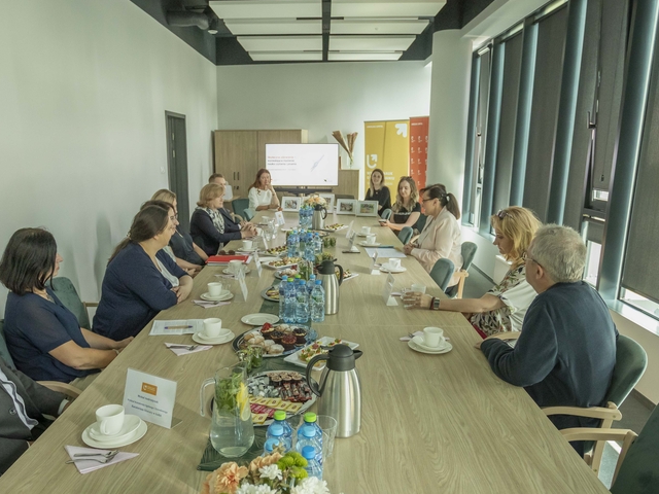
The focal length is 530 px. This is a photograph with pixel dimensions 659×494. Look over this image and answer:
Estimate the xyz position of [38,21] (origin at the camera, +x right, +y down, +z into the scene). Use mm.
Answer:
(-2316, -1796, 4068)

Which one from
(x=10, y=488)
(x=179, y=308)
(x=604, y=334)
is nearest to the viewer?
(x=10, y=488)

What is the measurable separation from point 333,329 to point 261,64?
30.0 feet

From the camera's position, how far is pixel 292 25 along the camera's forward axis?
665 cm

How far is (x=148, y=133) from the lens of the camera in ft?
21.9

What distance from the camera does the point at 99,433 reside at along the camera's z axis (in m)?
1.49

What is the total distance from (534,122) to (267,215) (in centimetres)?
339

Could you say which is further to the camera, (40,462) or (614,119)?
(614,119)

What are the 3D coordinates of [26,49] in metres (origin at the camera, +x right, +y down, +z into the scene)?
(-2.30, -1.49, 3.86)

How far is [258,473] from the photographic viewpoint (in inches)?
34.9

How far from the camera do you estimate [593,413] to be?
198 cm

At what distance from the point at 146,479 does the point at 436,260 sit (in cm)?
336

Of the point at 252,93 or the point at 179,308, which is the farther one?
the point at 252,93

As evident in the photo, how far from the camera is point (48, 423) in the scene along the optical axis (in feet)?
6.81

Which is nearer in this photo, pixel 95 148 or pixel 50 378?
pixel 50 378

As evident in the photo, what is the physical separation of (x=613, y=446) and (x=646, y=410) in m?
0.63

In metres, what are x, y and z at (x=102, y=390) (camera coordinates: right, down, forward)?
(-0.81, 0.51, 1.81)

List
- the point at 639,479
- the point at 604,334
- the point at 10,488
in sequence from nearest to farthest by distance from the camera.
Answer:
the point at 10,488 < the point at 639,479 < the point at 604,334

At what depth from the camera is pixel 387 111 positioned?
1078cm

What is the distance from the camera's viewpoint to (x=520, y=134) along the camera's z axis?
665 cm

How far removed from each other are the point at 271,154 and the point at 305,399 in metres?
9.12

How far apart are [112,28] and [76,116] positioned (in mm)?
1470

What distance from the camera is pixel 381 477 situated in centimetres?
137
